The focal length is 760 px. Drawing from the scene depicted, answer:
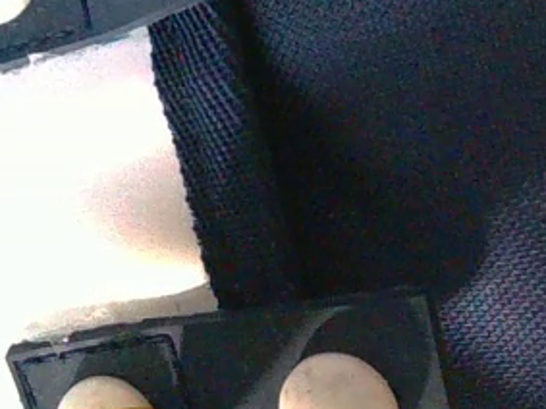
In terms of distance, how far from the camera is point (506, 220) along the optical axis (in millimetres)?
85

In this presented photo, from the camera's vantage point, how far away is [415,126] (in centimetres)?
8.7

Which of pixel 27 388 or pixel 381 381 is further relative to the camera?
pixel 27 388

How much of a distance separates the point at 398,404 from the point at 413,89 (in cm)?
3.5

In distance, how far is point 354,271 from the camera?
3.77 inches

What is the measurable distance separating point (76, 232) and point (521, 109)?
0.189ft

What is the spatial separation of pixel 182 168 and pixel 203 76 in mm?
12

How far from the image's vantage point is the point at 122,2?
0.084m

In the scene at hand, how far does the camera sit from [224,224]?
0.094 m

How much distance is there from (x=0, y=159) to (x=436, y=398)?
6.3 cm

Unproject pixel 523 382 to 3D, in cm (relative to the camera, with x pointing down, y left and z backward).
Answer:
(2.1, -3.0, -8.8)

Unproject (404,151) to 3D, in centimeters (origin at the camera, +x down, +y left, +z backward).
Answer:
(-0.6, -1.6, -8.8)

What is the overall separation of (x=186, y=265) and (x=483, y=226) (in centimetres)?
3.6

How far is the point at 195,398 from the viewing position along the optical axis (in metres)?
0.092

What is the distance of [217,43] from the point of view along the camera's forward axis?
9.0cm

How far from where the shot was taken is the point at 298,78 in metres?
0.092

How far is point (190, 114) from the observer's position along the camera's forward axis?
93 millimetres

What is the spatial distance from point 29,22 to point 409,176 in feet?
0.161

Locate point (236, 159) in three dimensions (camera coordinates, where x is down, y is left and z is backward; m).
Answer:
(-0.006, 0.004, -0.093)
